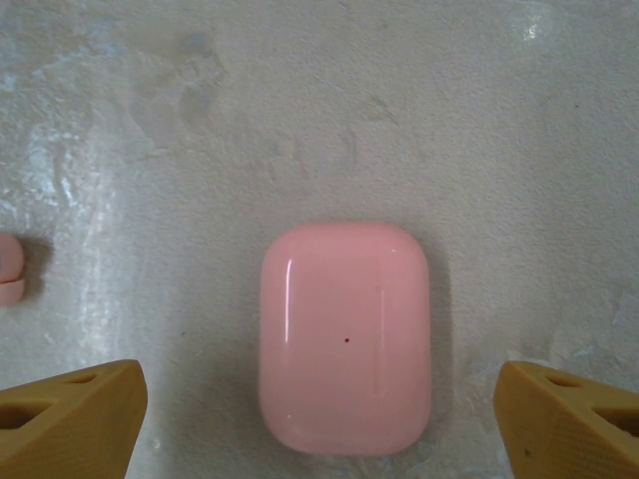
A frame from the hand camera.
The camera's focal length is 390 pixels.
Operator: Which of these two is further from the camera: the desk at pixel <479, 121>, the closed pink case at pixel <346, 337>?
Robot: The desk.
Operator: Which object, the surface at <564, 63> or the surface at <297, 432>, has more distance to the camera?
Robot: The surface at <564, 63>.
Operator: What's the range from the camera to the surface at <353, 335>?
Robot: 9.6 cm.
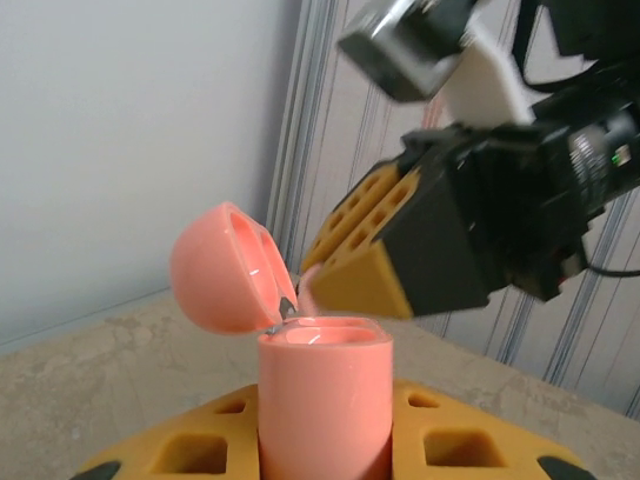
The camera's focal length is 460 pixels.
Operator: Which of these two is further from the camera: the case at pixel <325, 418>, the surface at <251, 91>?
Robot: The surface at <251, 91>.
Operator: Which object, the surface at <107, 46> or the surface at <108, 387>, has more distance to the camera?
Robot: The surface at <107, 46>.
Operator: What's the range from the camera to the surface at <394, 264>?
Robot: 17.2 cm.
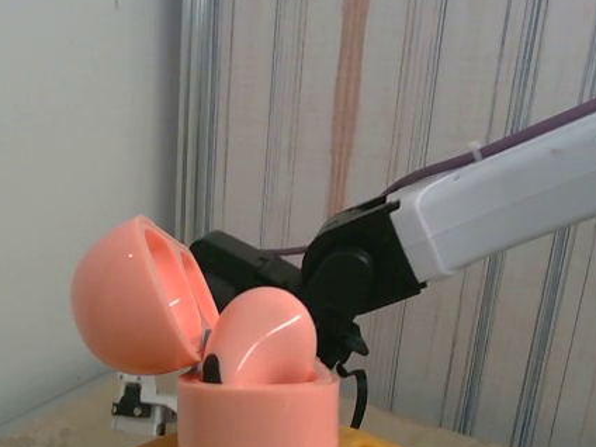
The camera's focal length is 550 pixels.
Operator: Which of these two is further from the camera: the surface at <390, 87>, the surface at <30, 17>?
Robot: The surface at <390, 87>.
Operator: Which object, the surface at <293, 411> or the surface at <359, 0>, has more distance to the camera?
Robot: The surface at <359, 0>.
Operator: What's the range from the camera to the surface at <541, 415>?
Robot: 72.9 cm.
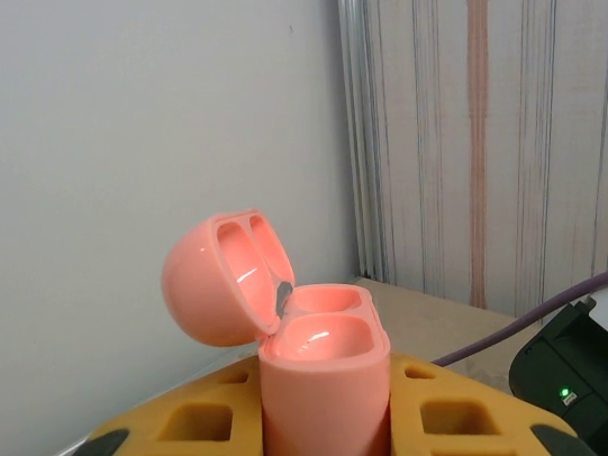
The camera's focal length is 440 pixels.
Operator: Which of these two is further from the camera: the case at pixel <326, 397>, the surface at <65, 40>?
Robot: The surface at <65, 40>.
Operator: Which object, the surface at <0, 160> or the surface at <348, 439>, has more distance to the camera?
Robot: The surface at <0, 160>.
Operator: What's the range from the camera to the surface at <465, 164>?
Robot: 79.5 cm.
